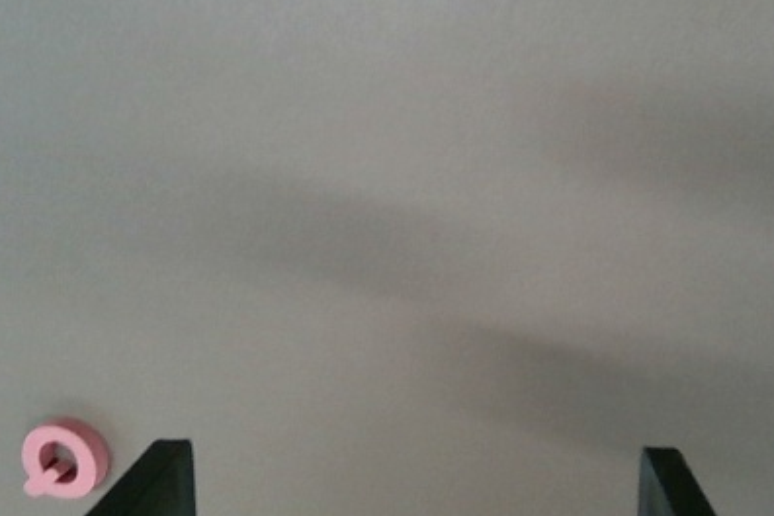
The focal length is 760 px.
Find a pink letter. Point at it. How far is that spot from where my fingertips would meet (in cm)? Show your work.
Where the fingertips would meet: at (417, 482), depth ≈ 16.4 cm
Pink letter: at (67, 458), depth ≈ 30.5 cm
Ahead = object depth − fingertip depth = 30.5 − 16.4 = 14.1 cm
Right of the fingertips ≈ -15.1 cm
Down from the fingertips ≈ 4.4 cm
Distance = √(ahead² + right² + down²) = √(14.1² + (-15.1)² + 4.4²) = 21.1 cm
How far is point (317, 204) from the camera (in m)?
0.261
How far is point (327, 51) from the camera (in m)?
0.248
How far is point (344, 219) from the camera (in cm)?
26.0
